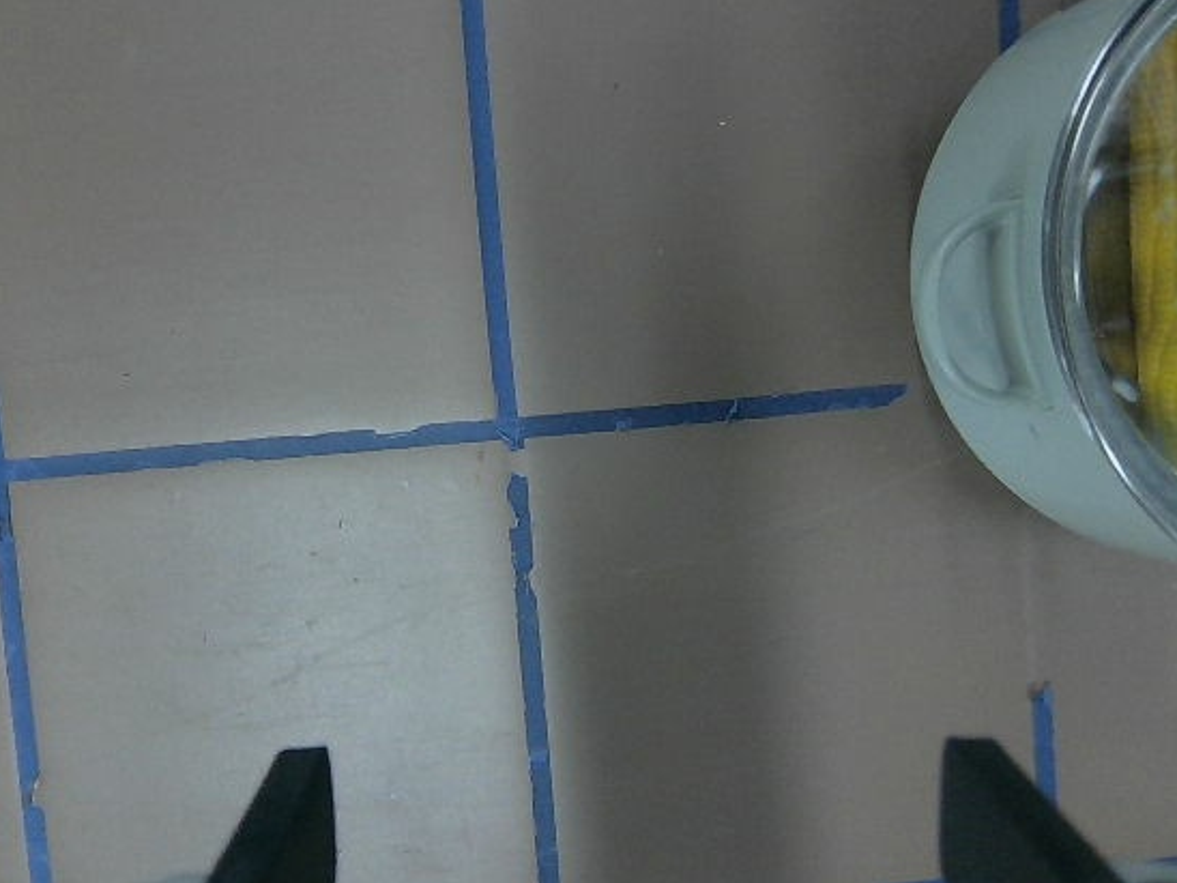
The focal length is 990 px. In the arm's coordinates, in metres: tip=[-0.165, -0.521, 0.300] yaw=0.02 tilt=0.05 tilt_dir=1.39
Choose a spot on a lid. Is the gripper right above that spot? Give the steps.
Lid: at (1139, 203)
Where the gripper would land: (572, 498)
Error right in the image ≈ 0.222 m
Error up in the image ≈ 0.124 m
Image right, in the arm's axes = (cos(yaw), sin(yaw)) = (cos(0.02), sin(0.02)) = (1.000, 0.020)
Image up, in the arm's axes = (-sin(yaw), cos(yaw)) = (-0.020, 1.000)
Move = error right · image right + error up · image up = 0.222 · (1.000, 0.020) + 0.124 · (-0.020, 1.000) = (0.220, 0.128) m
Target = tip + move = (-0.165, -0.521) + (0.220, 0.128) = (0.055, -0.393) m
Length of the move = √(0.220² + 0.128²) = 0.255 m
Lined up (within 0.02 m)? 0.255 ≥ 0.02, so no
